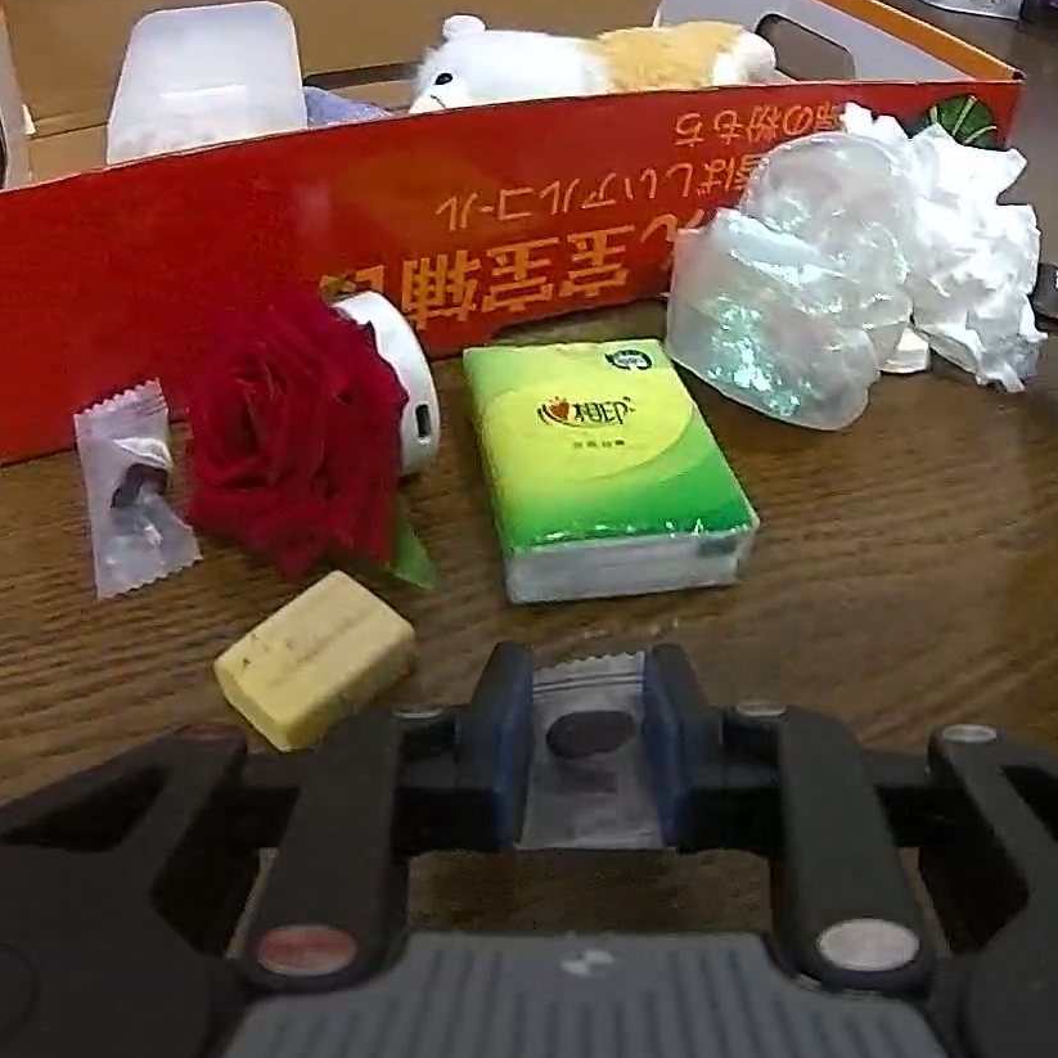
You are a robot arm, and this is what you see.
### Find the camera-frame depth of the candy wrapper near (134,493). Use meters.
It's 0.191 m away.

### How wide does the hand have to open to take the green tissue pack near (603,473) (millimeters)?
Roughly 50 mm.

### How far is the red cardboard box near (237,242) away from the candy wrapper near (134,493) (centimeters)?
approx 5.9 cm

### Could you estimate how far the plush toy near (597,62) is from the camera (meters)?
Estimated at 0.295 m.

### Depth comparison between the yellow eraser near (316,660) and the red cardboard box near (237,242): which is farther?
The red cardboard box is more distant.

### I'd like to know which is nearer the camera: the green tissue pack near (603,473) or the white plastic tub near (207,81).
The green tissue pack, I think.

